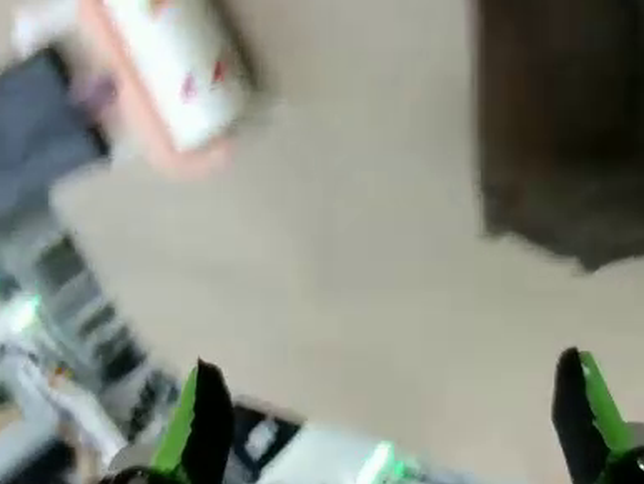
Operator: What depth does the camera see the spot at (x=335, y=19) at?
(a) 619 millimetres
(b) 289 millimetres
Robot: (b) 289 millimetres
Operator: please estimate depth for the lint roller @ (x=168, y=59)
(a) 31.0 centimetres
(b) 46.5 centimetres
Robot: (a) 31.0 centimetres
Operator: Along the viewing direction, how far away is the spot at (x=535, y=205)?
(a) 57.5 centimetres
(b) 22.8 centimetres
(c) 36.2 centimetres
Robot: (b) 22.8 centimetres
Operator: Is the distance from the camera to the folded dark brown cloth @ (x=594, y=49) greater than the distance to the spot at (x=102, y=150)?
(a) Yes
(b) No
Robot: (b) No
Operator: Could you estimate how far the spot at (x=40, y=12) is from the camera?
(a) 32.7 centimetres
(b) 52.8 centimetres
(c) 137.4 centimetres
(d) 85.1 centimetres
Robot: (a) 32.7 centimetres
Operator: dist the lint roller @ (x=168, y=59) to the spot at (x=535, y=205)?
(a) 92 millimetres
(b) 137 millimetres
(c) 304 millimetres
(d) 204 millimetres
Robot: (d) 204 millimetres
